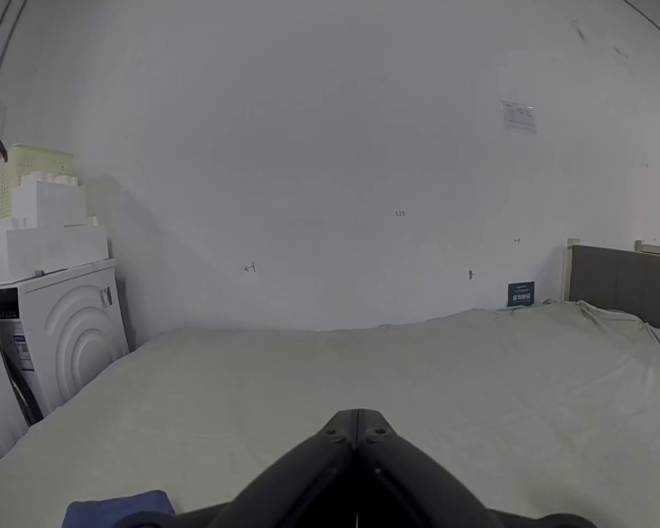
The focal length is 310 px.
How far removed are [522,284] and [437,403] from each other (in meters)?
1.03

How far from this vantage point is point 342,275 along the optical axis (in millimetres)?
1264

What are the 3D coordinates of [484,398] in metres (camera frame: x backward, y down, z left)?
(-0.599, 0.312, -0.356)

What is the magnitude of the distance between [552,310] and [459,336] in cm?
54.2

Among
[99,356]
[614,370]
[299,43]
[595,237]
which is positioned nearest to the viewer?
[614,370]

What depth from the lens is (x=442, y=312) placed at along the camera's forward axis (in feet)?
4.28

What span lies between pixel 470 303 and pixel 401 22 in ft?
4.63

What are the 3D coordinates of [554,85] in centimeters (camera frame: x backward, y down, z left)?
(-121.4, -104.6, -123.2)

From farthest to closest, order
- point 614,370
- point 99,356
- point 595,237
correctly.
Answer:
point 595,237 → point 99,356 → point 614,370

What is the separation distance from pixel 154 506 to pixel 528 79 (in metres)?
2.07

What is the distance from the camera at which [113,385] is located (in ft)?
2.27

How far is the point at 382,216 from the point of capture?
125.1 centimetres

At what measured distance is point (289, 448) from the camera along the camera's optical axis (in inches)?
19.51

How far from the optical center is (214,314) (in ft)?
4.11

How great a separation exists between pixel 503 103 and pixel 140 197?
69.64 inches

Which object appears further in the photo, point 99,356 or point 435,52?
point 435,52

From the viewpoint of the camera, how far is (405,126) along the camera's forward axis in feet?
3.98

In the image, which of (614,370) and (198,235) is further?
(198,235)

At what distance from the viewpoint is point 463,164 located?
1246mm

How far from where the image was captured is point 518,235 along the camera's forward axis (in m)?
1.29

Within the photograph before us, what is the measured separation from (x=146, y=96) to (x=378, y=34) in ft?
3.63

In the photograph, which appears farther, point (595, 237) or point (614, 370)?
point (595, 237)

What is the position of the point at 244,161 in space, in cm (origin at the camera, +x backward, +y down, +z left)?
(-119.4, -42.6, 35.6)
